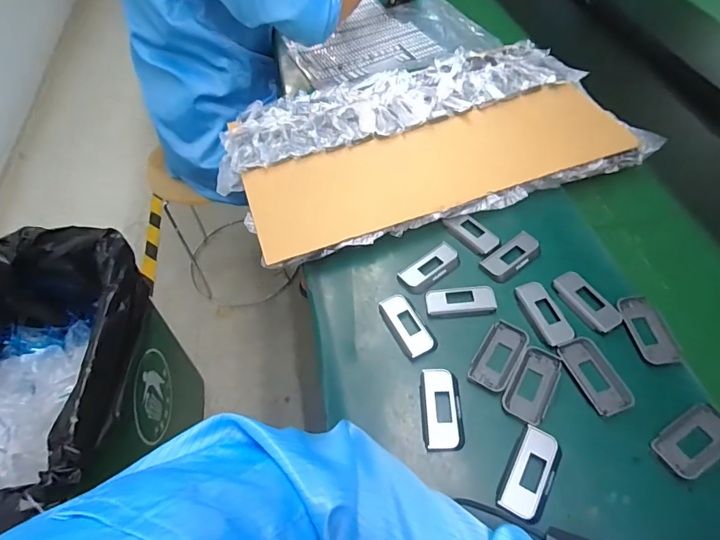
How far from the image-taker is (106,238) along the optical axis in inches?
28.90

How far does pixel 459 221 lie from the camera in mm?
538

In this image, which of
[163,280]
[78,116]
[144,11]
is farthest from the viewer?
[78,116]

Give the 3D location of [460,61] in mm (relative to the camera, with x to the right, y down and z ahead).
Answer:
(163, -339, 695)

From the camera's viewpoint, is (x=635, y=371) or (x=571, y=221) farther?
(x=571, y=221)

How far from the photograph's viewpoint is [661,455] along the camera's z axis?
14.55 inches

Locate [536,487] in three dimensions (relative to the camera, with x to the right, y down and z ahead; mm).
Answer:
(149, 183, 362)

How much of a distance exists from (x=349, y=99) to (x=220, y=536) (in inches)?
23.46

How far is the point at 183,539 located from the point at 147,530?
16mm

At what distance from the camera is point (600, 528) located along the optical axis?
355 mm

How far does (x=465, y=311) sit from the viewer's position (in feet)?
1.542

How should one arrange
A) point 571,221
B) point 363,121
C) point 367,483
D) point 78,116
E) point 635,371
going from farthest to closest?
point 78,116, point 363,121, point 571,221, point 635,371, point 367,483

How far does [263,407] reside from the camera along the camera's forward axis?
1172mm

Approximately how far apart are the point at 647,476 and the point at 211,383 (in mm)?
1082

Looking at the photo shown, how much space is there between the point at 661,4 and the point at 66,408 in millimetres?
1657

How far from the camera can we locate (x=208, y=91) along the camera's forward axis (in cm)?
80.1

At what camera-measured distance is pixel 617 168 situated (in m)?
0.577

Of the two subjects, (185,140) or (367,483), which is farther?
(185,140)

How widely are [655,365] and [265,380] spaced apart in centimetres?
97.9

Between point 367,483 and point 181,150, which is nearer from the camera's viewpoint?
point 367,483

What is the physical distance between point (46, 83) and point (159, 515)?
8.022 feet

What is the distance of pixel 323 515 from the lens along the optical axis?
0.278 metres

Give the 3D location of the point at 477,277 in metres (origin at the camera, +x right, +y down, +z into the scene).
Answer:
(0.135, 0.009, 0.492)
